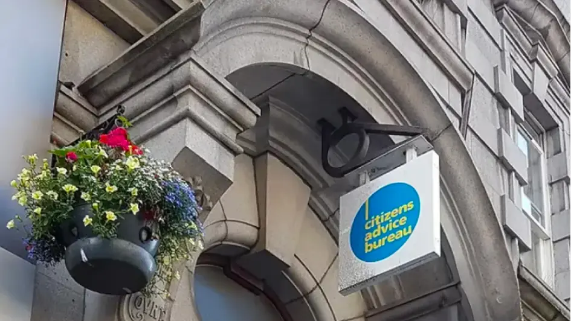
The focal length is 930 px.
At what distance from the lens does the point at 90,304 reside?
4.41 m

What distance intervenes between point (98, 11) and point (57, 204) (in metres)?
1.63

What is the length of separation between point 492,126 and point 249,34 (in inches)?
143

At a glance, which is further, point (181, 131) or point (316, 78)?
point (316, 78)

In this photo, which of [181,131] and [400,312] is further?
[400,312]

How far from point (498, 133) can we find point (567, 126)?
287cm

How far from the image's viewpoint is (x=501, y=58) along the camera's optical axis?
9.29m

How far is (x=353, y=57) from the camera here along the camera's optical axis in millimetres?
6094

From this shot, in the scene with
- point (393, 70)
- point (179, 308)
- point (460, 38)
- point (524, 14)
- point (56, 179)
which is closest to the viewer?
point (56, 179)

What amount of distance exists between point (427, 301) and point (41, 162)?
3.23 meters

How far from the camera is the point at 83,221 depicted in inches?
154

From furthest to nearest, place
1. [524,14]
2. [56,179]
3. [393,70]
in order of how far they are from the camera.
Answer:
[524,14] → [393,70] → [56,179]

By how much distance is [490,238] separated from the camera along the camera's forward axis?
6879 mm

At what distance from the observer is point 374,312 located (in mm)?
6797

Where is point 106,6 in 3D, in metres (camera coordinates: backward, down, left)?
(-5.24, -0.87, 1.01)

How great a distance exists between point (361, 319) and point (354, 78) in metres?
1.84

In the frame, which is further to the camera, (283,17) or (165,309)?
(283,17)

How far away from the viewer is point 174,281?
479 cm

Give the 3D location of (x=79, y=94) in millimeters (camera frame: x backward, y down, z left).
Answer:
(-5004, -356, 1109)

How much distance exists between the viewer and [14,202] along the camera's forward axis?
441cm

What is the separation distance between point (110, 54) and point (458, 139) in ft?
8.83

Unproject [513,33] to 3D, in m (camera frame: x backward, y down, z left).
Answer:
(-9.84, -1.35, -2.41)

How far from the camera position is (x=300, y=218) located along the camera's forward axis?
6473 mm
